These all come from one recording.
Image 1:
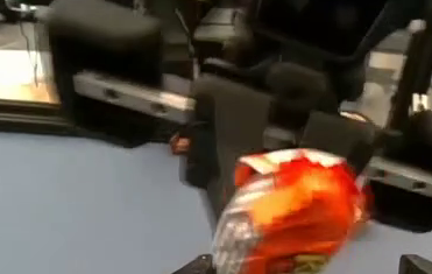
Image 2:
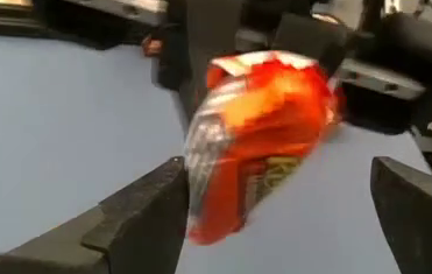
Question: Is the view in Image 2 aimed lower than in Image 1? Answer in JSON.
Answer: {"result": "yes"}

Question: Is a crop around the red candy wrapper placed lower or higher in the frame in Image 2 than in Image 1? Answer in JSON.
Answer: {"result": "higher"}

